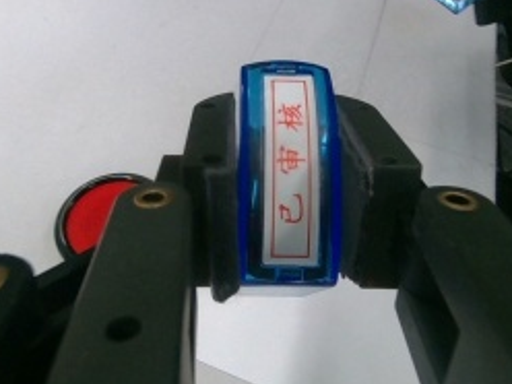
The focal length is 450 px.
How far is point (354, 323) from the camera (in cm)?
24.8
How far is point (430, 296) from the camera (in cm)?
7.9
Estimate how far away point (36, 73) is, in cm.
34.4
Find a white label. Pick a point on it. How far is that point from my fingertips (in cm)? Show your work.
Where the fingertips would meet: pixel (269, 156), depth: about 10.8 cm
White label: pixel (290, 238), depth: about 9.8 cm
Ahead = object depth - fingertip depth = 9.8 - 10.8 = -1.0 cm
Right of the fingertips: about 0.4 cm
Down from the fingertips: about 1.8 cm
Straight-line distance = sqrt(ahead^2 + right^2 + down^2) = sqrt((-1.0)^2 + 0.4^2 + 1.8^2) = 2.1 cm
